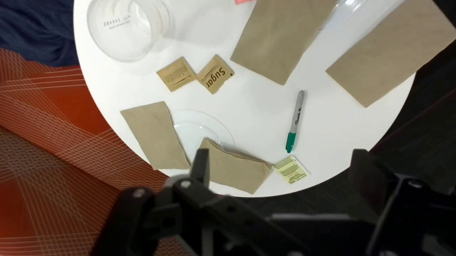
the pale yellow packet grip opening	4.9 cm
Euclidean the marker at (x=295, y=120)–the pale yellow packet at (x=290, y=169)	12.4 cm
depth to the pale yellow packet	56.0 cm
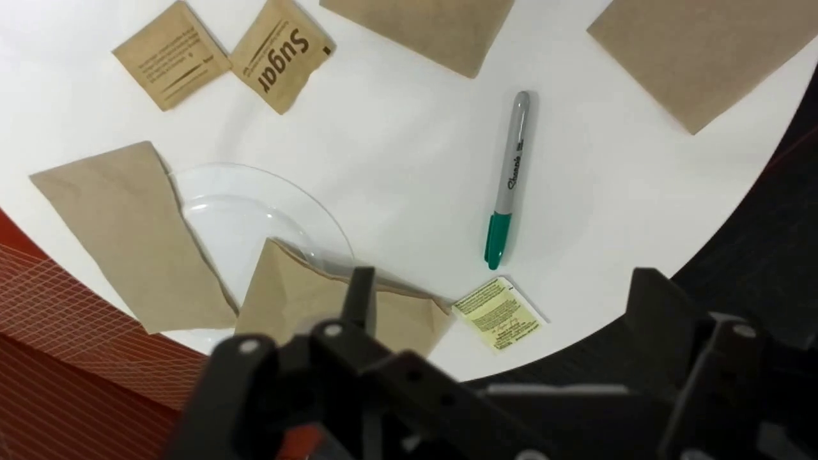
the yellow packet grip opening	5.2 cm
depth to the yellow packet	39.4 cm
